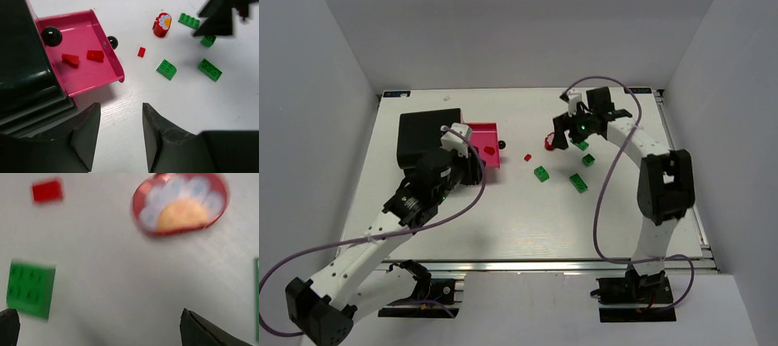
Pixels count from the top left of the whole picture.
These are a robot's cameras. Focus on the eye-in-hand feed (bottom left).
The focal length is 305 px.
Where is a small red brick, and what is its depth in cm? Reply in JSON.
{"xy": [47, 191], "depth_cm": 24.4}
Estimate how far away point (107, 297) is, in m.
0.248
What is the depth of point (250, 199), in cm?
21.8
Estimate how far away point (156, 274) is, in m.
0.238
